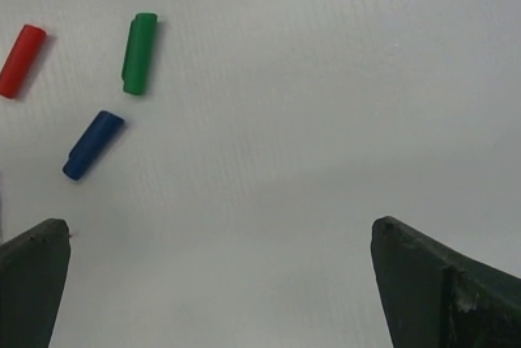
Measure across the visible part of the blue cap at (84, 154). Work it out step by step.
Actual size ~ 4.1 cm
Opposite edges: (68, 177), (114, 115)
Apparent size = sqrt((114 - 68)**2 + (177 - 115)**2) = 77 px
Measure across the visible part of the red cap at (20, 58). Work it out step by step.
Actual size ~ 4.1 cm
Opposite edges: (2, 95), (36, 28)
Apparent size = sqrt((36 - 2)**2 + (95 - 28)**2) = 75 px
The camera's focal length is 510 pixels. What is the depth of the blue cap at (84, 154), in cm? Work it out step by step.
Distance from the camera = focal length * actual size / apparent size = 510 * 4.1 / 77 = 27.2 cm
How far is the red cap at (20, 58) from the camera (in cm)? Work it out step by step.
Distance from the camera = focal length * actual size / apparent size = 510 * 4.1 / 75 = 27.9 cm
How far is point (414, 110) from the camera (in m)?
0.251
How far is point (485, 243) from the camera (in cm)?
24.7
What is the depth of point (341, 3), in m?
0.256
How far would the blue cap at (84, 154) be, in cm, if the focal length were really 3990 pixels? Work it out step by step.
Distance from the camera = focal length * actual size / apparent size = 3990 * 4.1 / 77 = 212.5 cm
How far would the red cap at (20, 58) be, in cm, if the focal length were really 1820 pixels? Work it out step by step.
Distance from the camera = focal length * actual size / apparent size = 1820 * 4.1 / 75 = 99.5 cm
